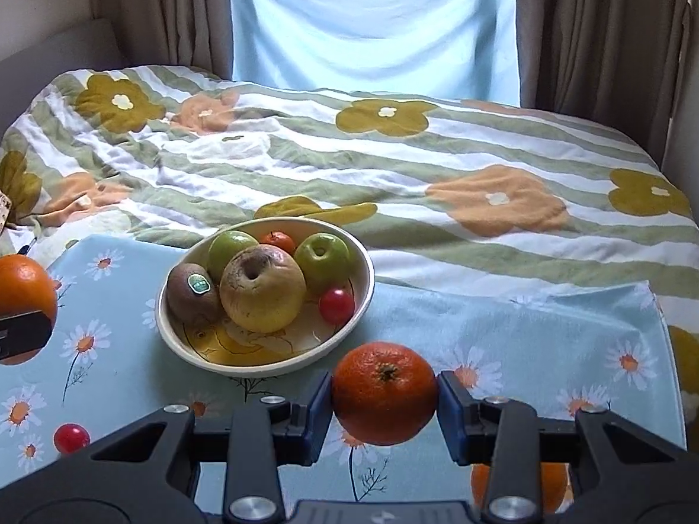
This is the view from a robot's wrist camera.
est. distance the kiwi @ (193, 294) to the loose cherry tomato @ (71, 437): 0.162 m
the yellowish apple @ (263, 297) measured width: 0.069 m
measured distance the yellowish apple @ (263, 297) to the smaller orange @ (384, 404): 0.223 m
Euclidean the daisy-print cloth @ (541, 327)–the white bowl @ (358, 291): 0.166 m
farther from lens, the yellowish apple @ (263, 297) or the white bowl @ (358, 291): The white bowl
